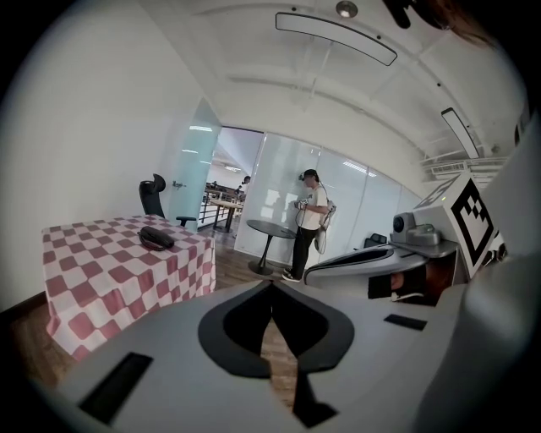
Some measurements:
Operator: What's the z-distance of the spot at pixel (270, 260) from the camera?
(A) 387 cm (B) 242 cm
Robot: B
Operator: What's the z-distance of the telephone at (156, 238) from the camera?
(A) 70 cm (B) 47 cm
Robot: B
Operator: What's the z-distance of the spot at pixel (335, 129) from the camera?
(A) 365 cm (B) 207 cm (C) 117 cm (D) 645 cm
Robot: B
Operator: What's the z-distance of the spot at pixel (305, 127) from the camera?
(A) 107 cm (B) 209 cm
Robot: B
Operator: What's the z-distance of the spot at pixel (336, 145) from the camera?
(A) 212 cm (B) 105 cm
Robot: A
Operator: What's the z-distance of the spot at pixel (181, 215) from the camera?
(A) 181 cm (B) 92 cm
Robot: A
